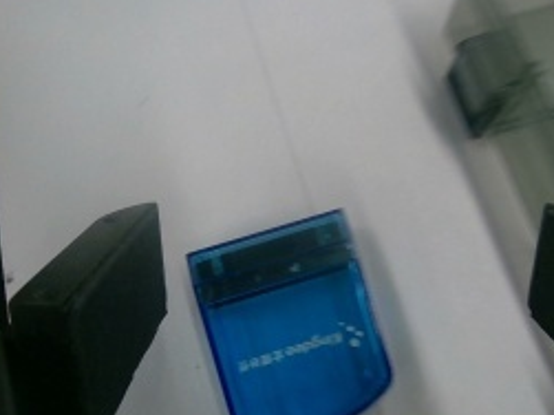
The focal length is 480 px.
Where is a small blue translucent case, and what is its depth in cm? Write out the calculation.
Position in the image: (294, 318)
Edge pixels: (213, 354), (371, 307)
Apparent span = √((371 − 213)² + (354 − 307)²) = 165 px
Actual span ≈ 4.8 cm
Distance from the camera = focal length × actual span ÷ apparent span = 480 × 4.8 ÷ 165 = 14.0 cm
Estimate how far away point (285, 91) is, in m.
0.19
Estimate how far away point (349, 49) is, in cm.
19.1
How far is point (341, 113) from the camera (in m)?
0.18
